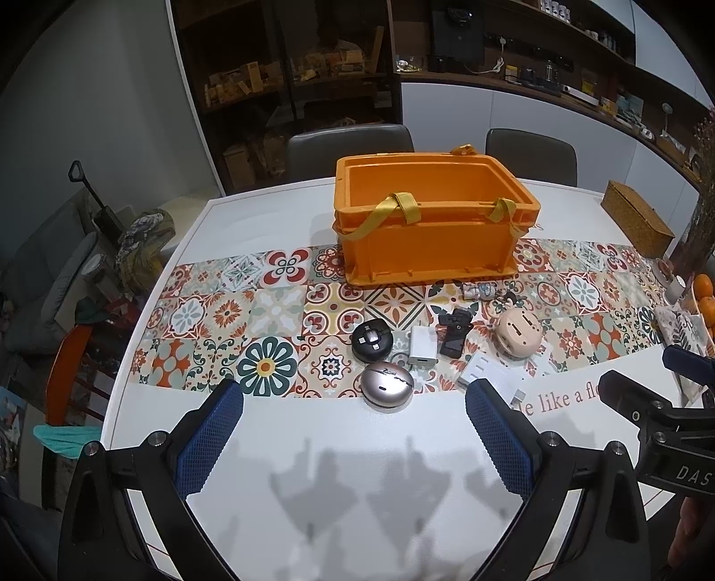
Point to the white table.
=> column 313, row 447
